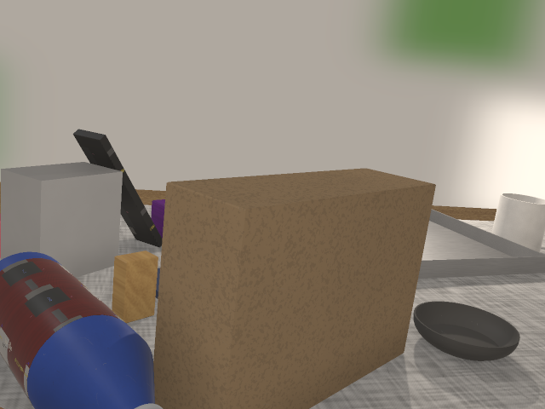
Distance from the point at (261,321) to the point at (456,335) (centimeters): 26.7 centimetres
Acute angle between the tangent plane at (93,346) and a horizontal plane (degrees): 31°
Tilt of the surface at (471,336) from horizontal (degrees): 0°
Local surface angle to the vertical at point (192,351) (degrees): 0°
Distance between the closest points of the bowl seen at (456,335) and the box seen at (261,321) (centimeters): 1.9 centimetres
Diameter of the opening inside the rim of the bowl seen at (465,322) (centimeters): 8.8 centimetres
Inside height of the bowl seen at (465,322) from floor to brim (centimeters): 1.8 centimetres
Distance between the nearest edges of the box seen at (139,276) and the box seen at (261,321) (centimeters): 10.7 centimetres
